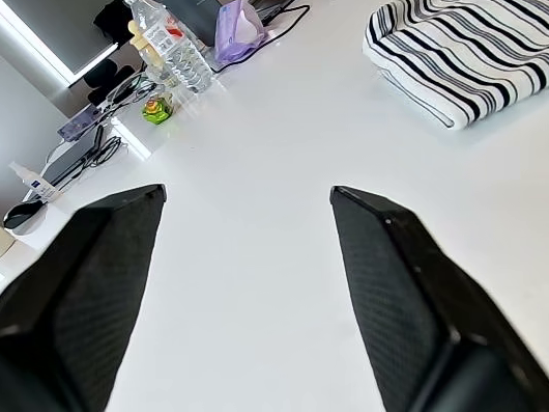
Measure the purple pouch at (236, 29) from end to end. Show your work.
Physical span ≈ 9.9 cm
Edges: (215, 41), (258, 18)
Span in the image = √((258 − 215)² + (41 − 18)²) = 49 px
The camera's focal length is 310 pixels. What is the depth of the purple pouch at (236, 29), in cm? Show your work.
Depth = focal length × physical span / span in the image = 310 × 9.9 / 49 = 62.6 cm
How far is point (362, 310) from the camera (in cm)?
8.0
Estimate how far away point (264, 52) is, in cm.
59.9
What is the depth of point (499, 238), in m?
0.144
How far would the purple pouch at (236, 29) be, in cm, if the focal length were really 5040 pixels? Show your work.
Depth = focal length × physical span / span in the image = 5040 × 9.9 / 49 = 1018.3 cm
